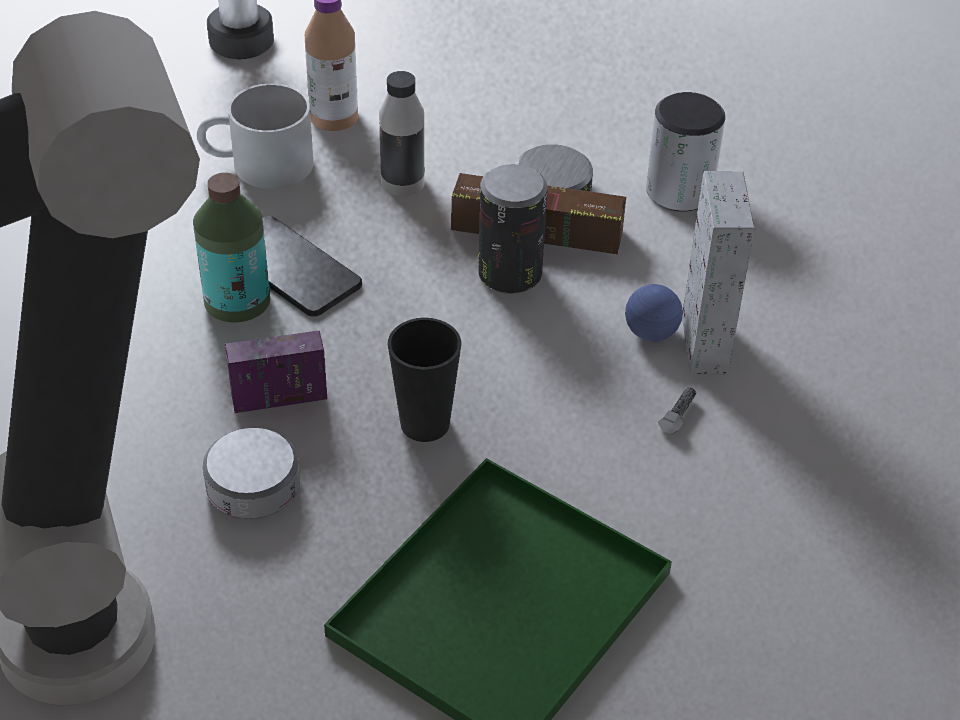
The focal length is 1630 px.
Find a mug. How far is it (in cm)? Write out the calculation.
Pixel: (266, 148)
Opposite edges: (251, 86), (257, 186)
Apparent size = √((257 − 251)² + (186 − 86)²) = 100 px
True size ≈ 11.1 cm
Depth = focal length × true size / apparent size = 1630 × 11.1 / 100 = 180.9 cm
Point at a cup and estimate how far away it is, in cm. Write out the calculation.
Pixel: (424, 385)
Opposite edges: (424, 318), (424, 441)
Apparent size = 441 − 318 = 123 px
True size ≈ 11.7 cm
Depth = focal length × true size / apparent size = 1630 × 11.7 / 123 = 155.0 cm
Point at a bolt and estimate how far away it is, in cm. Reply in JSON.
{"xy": [674, 416], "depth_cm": 152.0}
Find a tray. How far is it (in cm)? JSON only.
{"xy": [499, 601], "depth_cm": 138.6}
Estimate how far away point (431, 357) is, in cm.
150.6
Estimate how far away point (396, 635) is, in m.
1.359
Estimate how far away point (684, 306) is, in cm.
162.4
